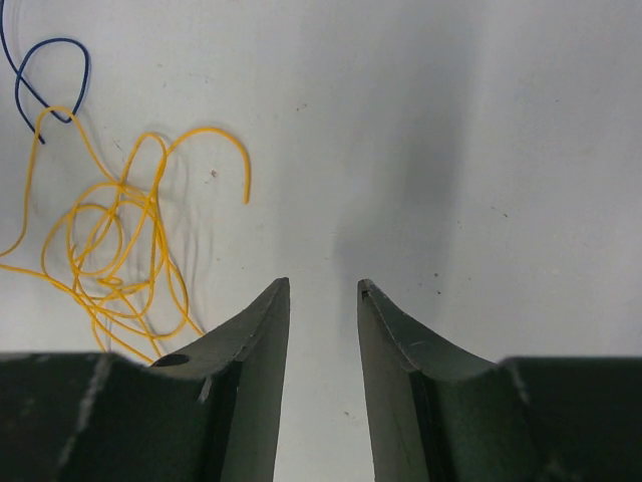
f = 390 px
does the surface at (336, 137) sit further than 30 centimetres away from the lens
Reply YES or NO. NO
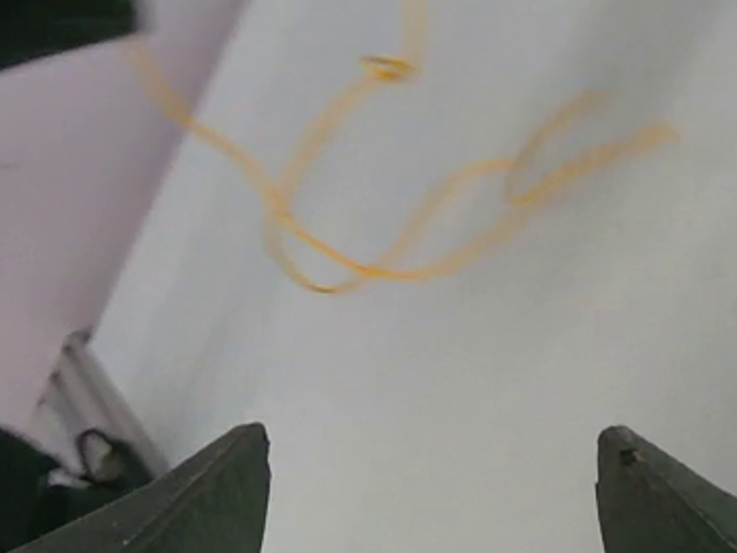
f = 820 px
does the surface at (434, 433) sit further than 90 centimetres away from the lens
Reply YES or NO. NO
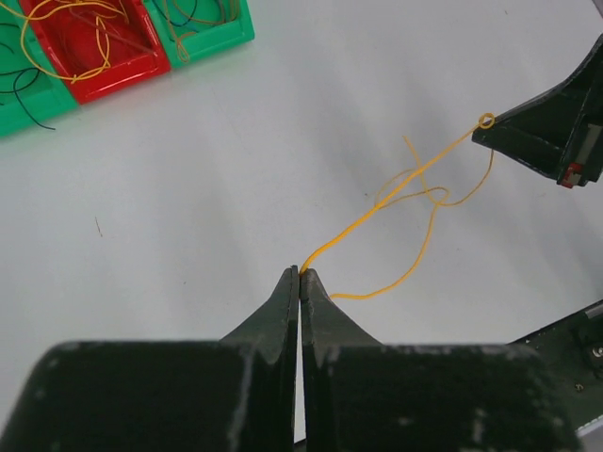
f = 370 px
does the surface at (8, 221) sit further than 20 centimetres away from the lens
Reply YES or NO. YES
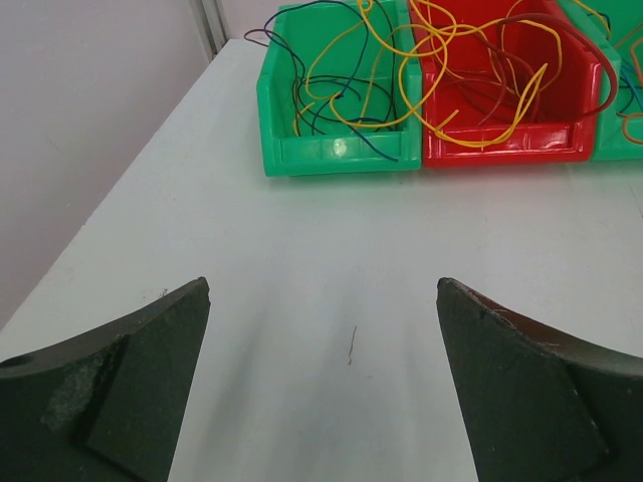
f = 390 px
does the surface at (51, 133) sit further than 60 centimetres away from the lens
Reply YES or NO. NO
